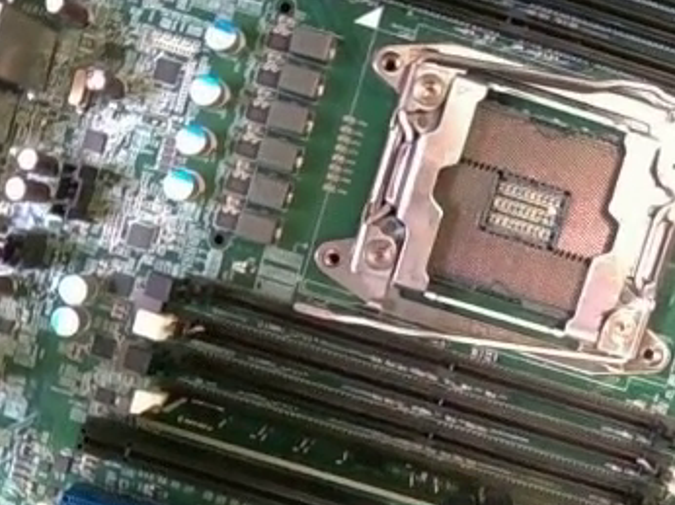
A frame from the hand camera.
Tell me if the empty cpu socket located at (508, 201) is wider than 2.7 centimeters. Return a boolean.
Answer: True
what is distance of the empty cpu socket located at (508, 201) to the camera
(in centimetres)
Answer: 21.2 centimeters
